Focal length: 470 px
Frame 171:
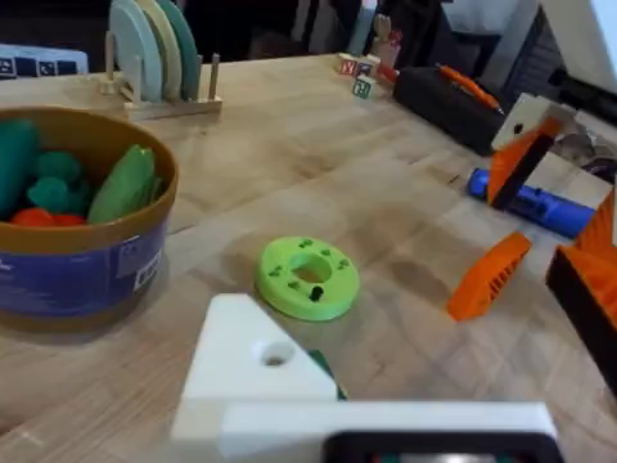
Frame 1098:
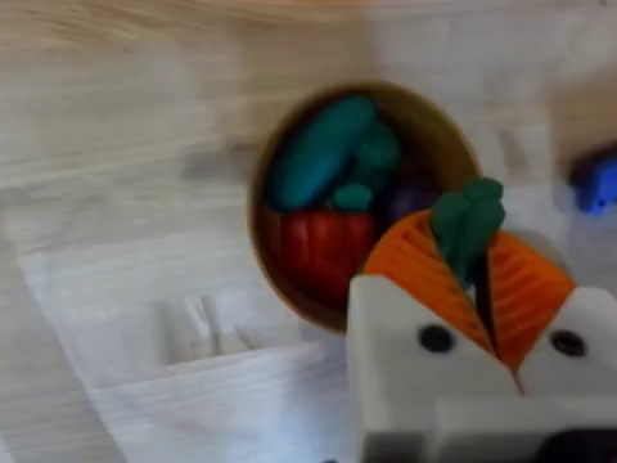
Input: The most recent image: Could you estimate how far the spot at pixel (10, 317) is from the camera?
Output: Estimated at 34.9 centimetres.
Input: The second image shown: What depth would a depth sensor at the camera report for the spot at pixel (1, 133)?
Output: 36.2 centimetres or so.
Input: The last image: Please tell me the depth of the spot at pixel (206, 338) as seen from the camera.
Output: The camera is 35.5 centimetres from the spot at pixel (206, 338).
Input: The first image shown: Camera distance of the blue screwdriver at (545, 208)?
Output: It's 61.1 centimetres away.
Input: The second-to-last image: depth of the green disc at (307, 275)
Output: About 42.4 centimetres.
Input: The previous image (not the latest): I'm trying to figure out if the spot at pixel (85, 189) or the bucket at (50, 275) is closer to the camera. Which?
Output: Going with the bucket at (50, 275).
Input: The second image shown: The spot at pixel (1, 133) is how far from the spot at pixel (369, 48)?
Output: ~28.9 centimetres
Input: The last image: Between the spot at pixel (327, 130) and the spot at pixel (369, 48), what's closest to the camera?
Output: That's the spot at pixel (327, 130).
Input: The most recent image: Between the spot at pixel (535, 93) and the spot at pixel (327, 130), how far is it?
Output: I get 22.2 centimetres.
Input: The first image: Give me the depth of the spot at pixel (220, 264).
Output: 41.0 centimetres.
